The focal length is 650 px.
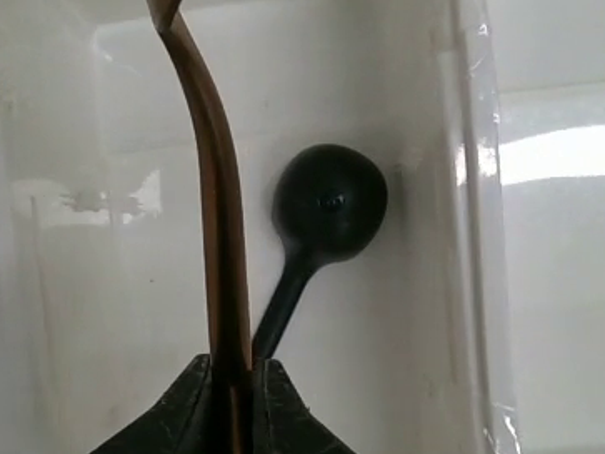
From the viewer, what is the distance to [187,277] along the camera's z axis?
277mm

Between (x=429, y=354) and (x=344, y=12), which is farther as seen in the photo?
(x=344, y=12)

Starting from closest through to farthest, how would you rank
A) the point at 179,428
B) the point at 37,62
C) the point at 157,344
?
the point at 179,428 < the point at 37,62 < the point at 157,344

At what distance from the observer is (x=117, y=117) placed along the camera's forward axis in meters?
0.28

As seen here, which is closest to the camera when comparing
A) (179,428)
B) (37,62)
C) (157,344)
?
(179,428)

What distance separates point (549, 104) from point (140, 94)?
0.17 metres

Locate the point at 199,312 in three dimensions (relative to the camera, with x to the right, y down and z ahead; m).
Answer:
(-0.044, 0.037, 0.276)

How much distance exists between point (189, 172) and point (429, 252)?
108 millimetres

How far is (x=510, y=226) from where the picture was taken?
0.27 m

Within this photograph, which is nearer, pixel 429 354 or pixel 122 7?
pixel 429 354

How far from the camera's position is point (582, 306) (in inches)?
10.74

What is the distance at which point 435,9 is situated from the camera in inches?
7.56

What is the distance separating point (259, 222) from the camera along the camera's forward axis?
277mm

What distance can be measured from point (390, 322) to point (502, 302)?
94 mm

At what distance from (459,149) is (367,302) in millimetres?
105

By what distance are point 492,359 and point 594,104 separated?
0.14m

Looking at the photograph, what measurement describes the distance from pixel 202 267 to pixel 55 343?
0.267ft

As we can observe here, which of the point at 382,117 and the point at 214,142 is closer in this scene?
the point at 214,142

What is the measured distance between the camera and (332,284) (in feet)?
0.91

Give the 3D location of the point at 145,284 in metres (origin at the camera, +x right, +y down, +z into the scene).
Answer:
(-0.068, 0.025, 0.277)

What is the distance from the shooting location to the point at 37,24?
23.1cm

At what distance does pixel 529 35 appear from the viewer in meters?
0.28

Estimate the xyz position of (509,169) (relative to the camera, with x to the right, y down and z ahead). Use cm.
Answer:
(8.3, -2.3, 27.4)
